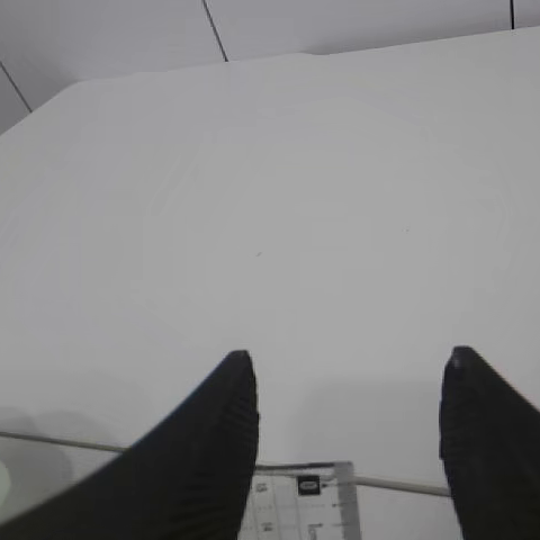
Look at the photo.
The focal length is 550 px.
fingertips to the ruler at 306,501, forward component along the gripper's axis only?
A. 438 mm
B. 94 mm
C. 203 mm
B
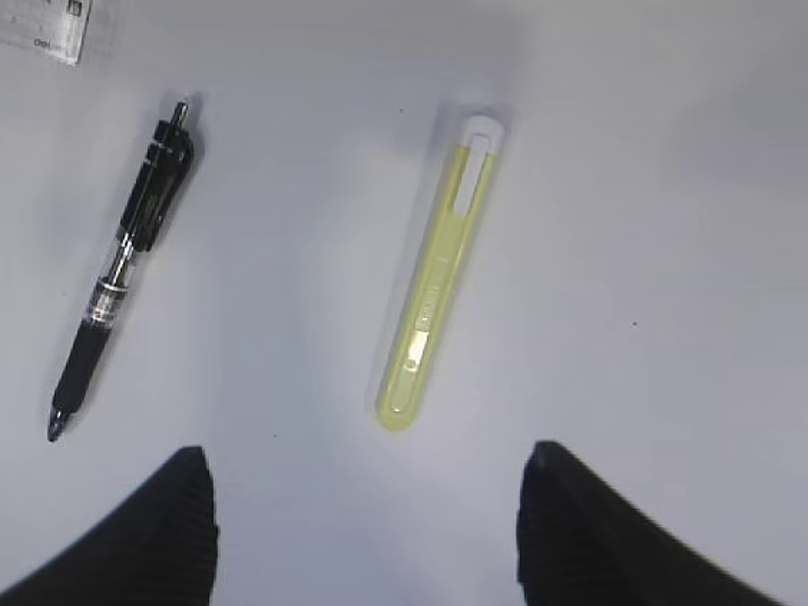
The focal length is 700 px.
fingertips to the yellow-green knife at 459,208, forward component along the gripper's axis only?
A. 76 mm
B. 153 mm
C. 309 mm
B
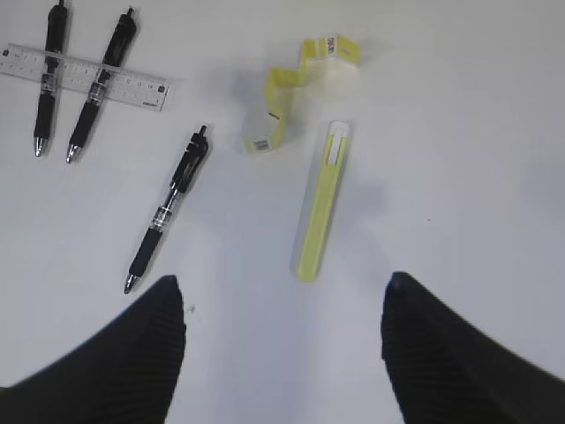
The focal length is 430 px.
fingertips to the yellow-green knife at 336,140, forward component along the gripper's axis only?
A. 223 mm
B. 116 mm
A
